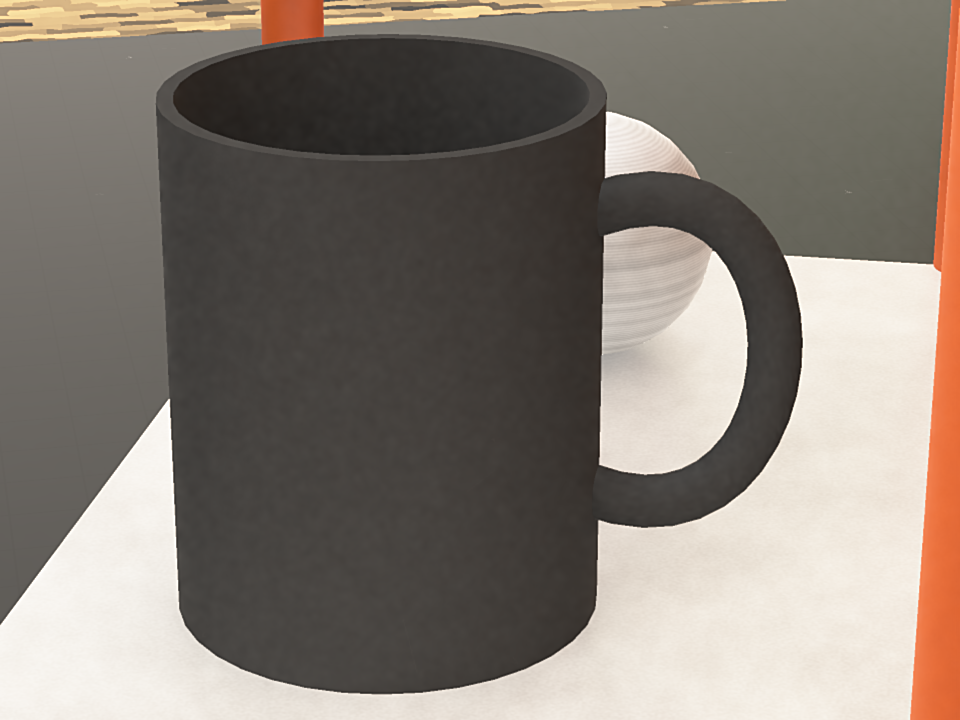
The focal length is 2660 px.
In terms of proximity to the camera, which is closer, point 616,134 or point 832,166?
point 616,134

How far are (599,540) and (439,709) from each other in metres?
0.075

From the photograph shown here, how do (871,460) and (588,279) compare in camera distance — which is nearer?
(588,279)

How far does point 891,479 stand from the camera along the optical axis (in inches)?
22.09

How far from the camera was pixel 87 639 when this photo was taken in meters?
0.494

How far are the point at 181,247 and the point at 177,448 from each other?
0.137 ft

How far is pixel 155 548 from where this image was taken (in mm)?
530

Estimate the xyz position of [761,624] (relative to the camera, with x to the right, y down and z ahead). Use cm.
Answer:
(5.3, 5.0, 50.0)

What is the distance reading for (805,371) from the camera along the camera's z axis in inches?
24.29

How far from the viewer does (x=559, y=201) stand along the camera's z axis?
0.456m

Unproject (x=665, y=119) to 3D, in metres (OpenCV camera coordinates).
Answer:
(0.058, -0.075, 0.827)

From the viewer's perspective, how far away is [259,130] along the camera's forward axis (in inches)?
19.94

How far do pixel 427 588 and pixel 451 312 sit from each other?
0.052 m

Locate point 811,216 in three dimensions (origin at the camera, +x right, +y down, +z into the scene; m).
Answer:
(0.092, -0.040, 0.741)

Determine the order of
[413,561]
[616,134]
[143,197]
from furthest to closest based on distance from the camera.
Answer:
[143,197]
[616,134]
[413,561]

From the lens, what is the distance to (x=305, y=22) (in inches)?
26.92

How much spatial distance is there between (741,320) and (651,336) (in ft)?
0.135

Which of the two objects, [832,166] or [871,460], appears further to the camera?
[832,166]

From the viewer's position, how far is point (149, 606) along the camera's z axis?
1.662ft

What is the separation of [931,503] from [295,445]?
0.254 meters

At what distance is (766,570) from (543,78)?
4.19 inches

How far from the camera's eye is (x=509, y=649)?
480mm

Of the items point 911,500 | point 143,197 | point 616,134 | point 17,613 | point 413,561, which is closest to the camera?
point 413,561
